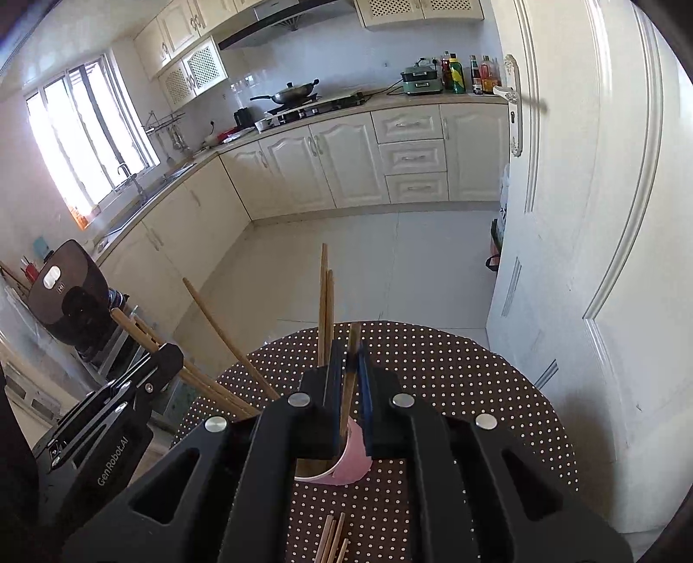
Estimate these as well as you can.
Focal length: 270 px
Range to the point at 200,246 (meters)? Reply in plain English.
From the viewpoint of this photo, the point at 200,246 is 1.610 m away.
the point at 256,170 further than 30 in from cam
yes
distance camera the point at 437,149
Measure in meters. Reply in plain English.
Seen from the camera, the point at 437,149 lies at a depth of 1.354 m.
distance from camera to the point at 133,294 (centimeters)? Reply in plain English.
From where the picture was taken, the point at 133,294 is about 111.5 cm away.
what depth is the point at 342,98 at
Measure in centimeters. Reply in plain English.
From where the picture was taken, the point at 342,98 is about 138.0 cm away.
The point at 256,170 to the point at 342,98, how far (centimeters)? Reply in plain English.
Measured point to point, the point at 256,170 and the point at 342,98 are 79.5 cm apart.
